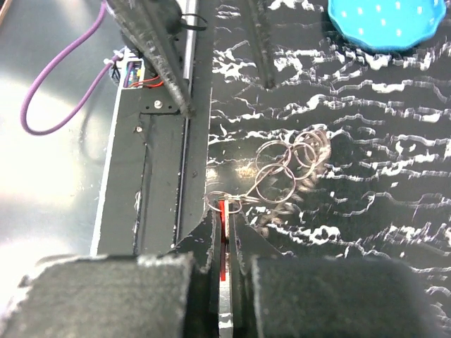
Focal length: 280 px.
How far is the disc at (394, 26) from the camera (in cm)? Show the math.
Physical size ≈ 16.4 cm
Edges: (335, 26), (437, 26)
Apparent size = 437 - 335 = 102 px
Depth = focal length · physical size / apparent size = 280 · 16.4 / 102 = 45.0 cm
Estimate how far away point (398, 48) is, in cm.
46.1
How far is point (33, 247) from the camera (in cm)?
43.1
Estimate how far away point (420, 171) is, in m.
0.418
